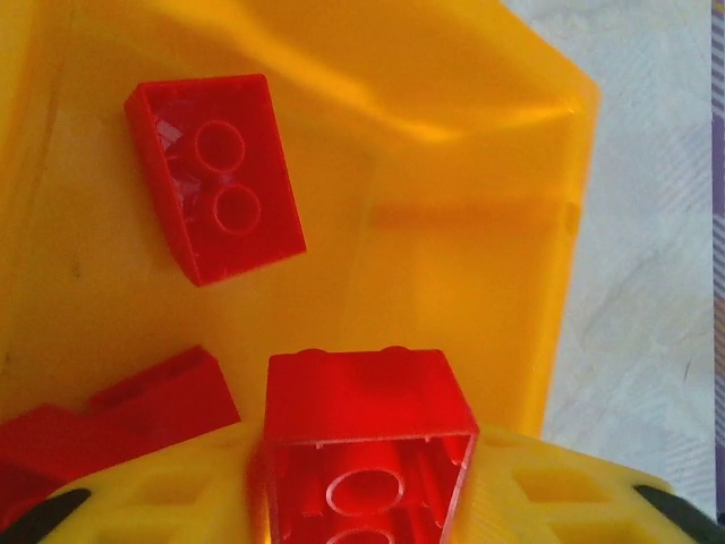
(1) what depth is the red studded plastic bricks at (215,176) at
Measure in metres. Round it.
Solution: about 0.11 metres
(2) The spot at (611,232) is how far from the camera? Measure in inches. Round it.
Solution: about 11 inches
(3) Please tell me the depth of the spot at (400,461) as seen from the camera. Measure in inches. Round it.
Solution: about 3 inches
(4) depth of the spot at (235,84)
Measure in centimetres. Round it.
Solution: about 11 centimetres
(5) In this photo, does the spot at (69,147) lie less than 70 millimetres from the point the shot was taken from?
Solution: no
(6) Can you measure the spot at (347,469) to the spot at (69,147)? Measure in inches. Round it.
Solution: about 4 inches
